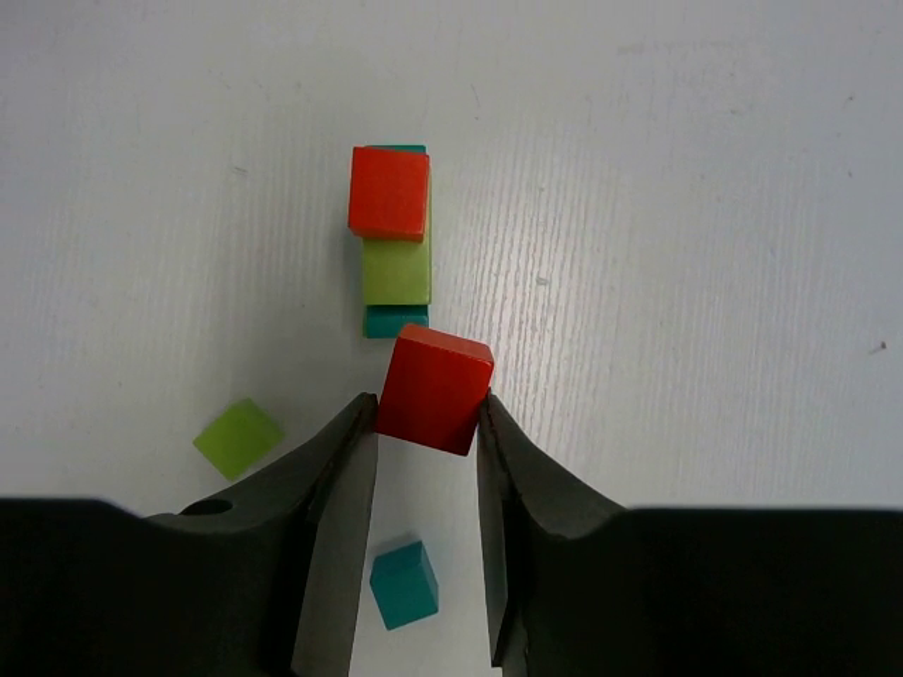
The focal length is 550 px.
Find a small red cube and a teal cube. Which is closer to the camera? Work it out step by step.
Small red cube: at (440, 373), depth ≈ 13.5 cm
Teal cube: at (402, 578), depth ≈ 24.9 cm
Comparison: 13.5 < 24.9
Closer to the camera: small red cube
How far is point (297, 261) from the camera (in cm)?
26.2
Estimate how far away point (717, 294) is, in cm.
27.4
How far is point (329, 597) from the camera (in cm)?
7.3
